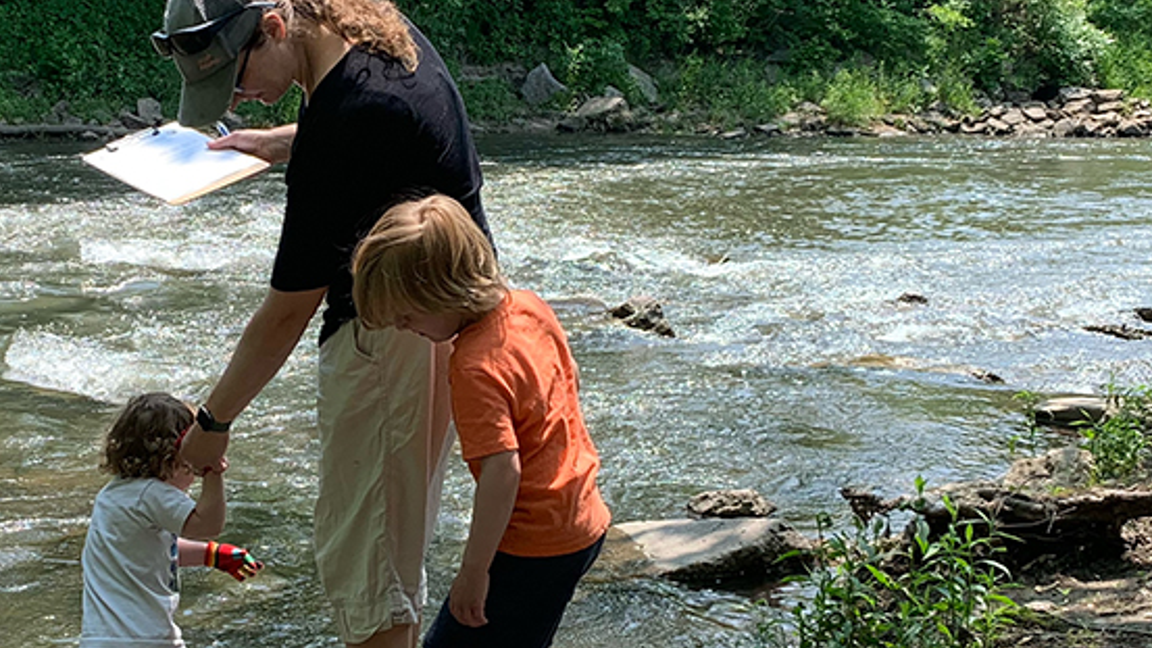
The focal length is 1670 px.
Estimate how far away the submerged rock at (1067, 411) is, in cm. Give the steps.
Opposite edges: (1032, 411), (1109, 411)
True size ~ 33.7 cm
Size in pixels = 1109 - 1032 = 77 px
Depth = focal length * true size / size in pixels = 1670 * 33.7 / 77 = 730.9 cm
